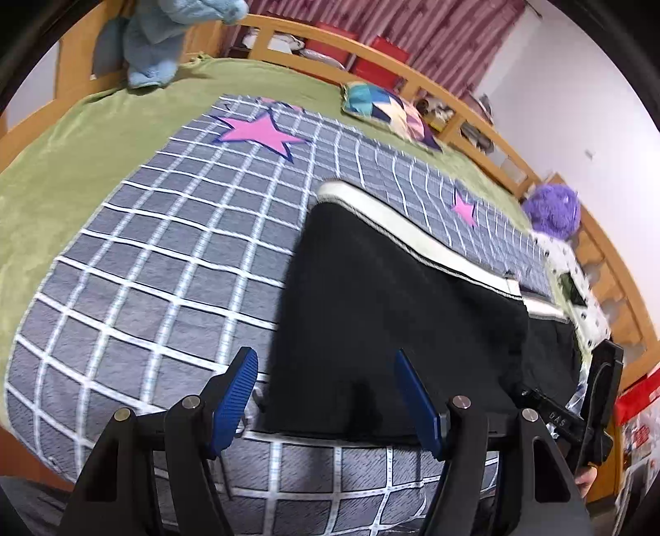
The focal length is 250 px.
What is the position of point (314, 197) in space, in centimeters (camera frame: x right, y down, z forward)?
(-1.4, -11.0, 29.9)

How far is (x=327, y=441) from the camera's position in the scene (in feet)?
0.482

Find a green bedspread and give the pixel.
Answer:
(82,135)

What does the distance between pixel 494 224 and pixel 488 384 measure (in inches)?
20.14

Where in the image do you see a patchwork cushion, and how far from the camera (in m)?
(392, 111), 0.642 m

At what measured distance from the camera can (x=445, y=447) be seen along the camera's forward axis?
60 mm

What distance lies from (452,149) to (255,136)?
102.6 cm

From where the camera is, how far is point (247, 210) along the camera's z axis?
238 mm

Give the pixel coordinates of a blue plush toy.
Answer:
[165,37]

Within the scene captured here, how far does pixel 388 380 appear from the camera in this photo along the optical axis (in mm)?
172

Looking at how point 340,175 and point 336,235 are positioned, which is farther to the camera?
point 340,175

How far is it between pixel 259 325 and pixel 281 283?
1.68 inches

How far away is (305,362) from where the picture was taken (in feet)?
0.522

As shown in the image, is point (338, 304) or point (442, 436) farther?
point (338, 304)

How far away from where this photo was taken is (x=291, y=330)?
170 millimetres

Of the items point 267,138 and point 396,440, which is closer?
point 396,440

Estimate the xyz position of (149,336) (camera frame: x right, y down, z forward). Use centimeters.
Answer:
(-11.5, 3.2, 13.4)

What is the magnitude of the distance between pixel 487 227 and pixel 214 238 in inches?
24.36

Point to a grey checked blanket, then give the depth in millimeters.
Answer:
(173, 255), 175 millimeters

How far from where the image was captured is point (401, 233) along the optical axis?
0.856 feet

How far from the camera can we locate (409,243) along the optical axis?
10.80 inches
